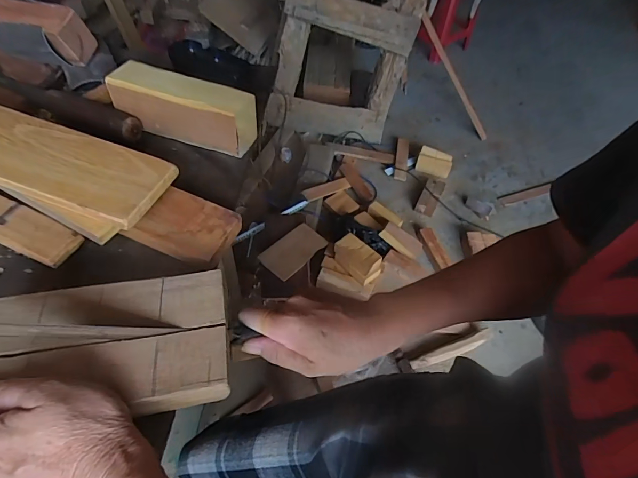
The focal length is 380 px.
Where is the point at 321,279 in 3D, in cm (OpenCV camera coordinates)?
(0.7, 12.5, 118.8)

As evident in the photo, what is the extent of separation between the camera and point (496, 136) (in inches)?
73.19

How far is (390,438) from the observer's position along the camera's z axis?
1.206ft

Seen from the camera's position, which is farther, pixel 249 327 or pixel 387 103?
pixel 387 103

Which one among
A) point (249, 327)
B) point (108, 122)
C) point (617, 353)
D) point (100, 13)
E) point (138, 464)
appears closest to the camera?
point (617, 353)

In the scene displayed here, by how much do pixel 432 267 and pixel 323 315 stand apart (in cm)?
102.6

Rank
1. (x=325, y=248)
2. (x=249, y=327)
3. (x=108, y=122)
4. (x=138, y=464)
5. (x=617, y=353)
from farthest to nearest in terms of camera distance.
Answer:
(x=325, y=248)
(x=108, y=122)
(x=249, y=327)
(x=138, y=464)
(x=617, y=353)

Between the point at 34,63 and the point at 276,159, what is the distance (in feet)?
3.598

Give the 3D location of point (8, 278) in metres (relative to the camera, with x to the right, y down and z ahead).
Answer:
(-0.286, 0.037, 0.351)

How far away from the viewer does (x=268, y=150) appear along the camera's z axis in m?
1.632

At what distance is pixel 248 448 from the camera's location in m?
0.448

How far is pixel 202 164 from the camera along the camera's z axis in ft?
1.490

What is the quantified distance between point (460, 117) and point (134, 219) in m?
1.919

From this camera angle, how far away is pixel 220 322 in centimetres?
29.9

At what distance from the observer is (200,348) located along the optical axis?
11.22 inches

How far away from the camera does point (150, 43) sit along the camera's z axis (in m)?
1.535

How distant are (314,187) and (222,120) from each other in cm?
97.9

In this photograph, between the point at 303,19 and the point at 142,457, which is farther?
the point at 303,19

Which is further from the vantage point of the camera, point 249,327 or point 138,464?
point 249,327

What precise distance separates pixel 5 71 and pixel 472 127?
72.02 inches

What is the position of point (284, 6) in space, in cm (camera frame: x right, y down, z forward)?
(-11.7, -79.0, 129.7)

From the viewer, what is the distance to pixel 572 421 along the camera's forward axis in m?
0.186
